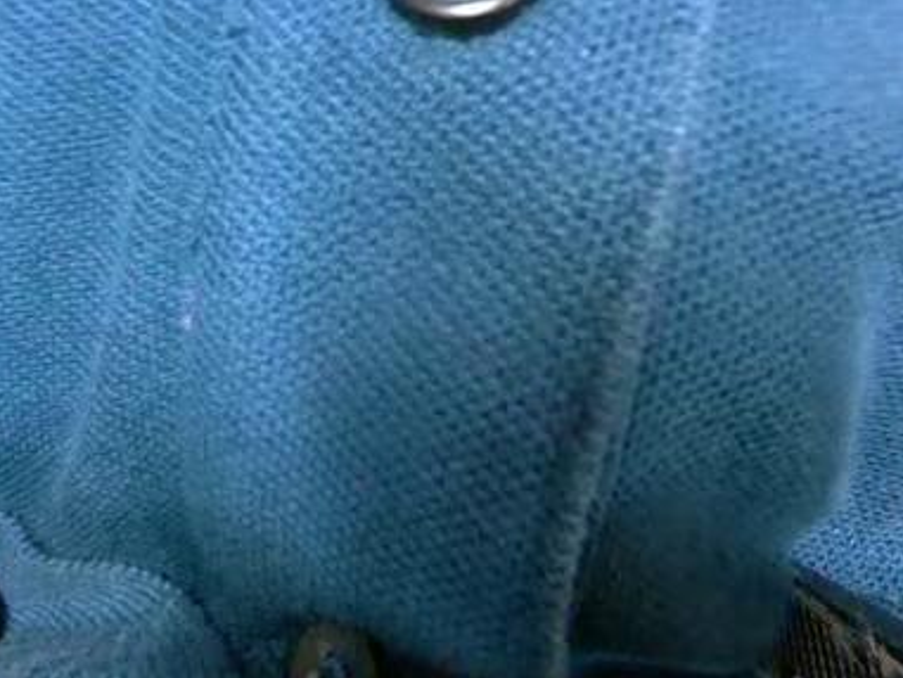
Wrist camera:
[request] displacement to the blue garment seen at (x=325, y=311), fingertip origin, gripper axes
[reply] Head 0.2 centimetres to the left, 4.0 centimetres up and 0.5 centimetres back.
